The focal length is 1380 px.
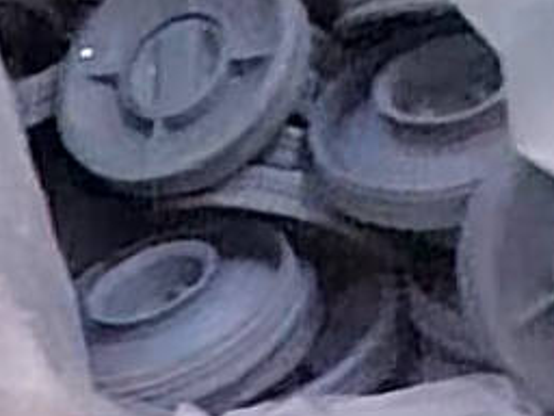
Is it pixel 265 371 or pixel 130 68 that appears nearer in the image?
pixel 265 371

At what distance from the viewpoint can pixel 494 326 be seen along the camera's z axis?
0.62 m

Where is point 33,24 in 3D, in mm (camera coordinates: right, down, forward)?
(-127, -96, 720)

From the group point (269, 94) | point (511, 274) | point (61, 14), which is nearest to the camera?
point (511, 274)

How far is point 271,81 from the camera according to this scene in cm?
67.1

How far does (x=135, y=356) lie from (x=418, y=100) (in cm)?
17.5

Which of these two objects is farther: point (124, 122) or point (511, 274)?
point (124, 122)

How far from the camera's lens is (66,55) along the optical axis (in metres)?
0.72

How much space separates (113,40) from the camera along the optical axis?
2.359 feet

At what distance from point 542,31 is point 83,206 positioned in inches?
10.02

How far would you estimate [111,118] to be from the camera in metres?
0.70

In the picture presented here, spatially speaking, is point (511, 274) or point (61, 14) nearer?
point (511, 274)

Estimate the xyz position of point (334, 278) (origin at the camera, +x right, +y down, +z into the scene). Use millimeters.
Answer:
(28, 35, 694)

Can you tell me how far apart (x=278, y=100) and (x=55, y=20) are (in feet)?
0.48

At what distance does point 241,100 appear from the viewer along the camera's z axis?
0.68 meters

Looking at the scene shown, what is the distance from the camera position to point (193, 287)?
67.1cm

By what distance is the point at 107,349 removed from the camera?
64.4 cm

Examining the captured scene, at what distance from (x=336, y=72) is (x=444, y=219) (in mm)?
106

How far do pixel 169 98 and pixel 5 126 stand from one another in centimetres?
13.1

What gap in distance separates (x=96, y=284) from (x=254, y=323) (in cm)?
10.9

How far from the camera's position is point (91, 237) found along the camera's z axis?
693mm

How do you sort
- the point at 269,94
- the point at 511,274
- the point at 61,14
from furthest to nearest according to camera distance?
the point at 61,14, the point at 269,94, the point at 511,274

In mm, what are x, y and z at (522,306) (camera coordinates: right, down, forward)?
(105, 43, 609)
